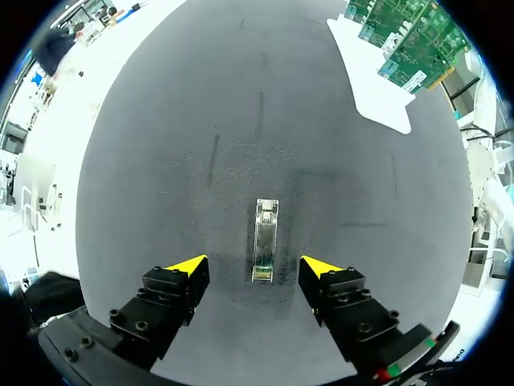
Q: Tell me the distance between the optical module at pixel (264, 241) and the white holder at pixel (372, 81). Report lengths in metres.
A: About 0.215 m.
Q: Can I get the width of the optical module at pixel (264, 241)? Report lengths in metres.
A: I'd estimate 0.015 m.
